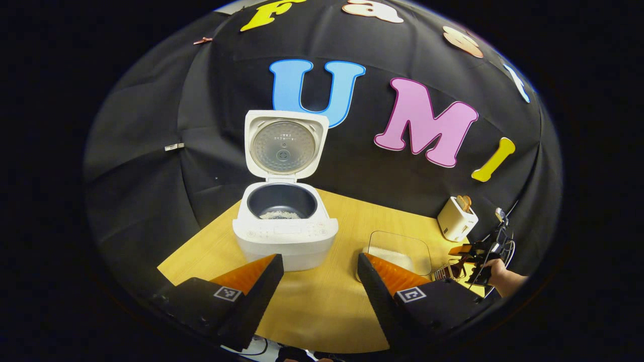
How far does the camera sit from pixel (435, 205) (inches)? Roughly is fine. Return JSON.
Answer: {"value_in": 26}
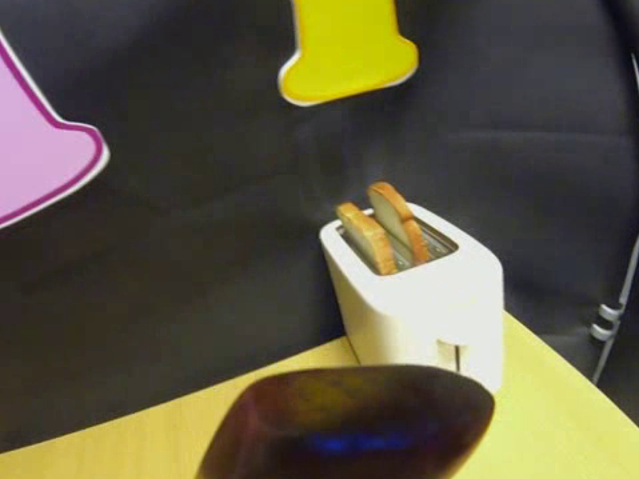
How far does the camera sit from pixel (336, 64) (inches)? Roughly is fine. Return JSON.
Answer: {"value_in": 15}
